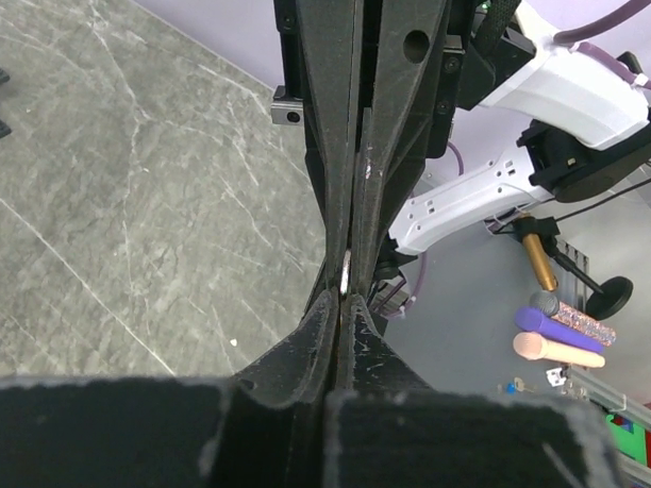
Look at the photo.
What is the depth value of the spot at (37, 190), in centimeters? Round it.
About 58 centimeters.
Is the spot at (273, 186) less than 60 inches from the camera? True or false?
True.
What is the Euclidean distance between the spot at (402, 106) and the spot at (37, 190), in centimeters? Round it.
About 57 centimeters.
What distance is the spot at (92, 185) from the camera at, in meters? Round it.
About 0.61 meters.
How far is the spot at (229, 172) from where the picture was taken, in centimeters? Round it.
About 70 centimeters.
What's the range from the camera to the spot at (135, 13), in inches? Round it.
About 30 inches.
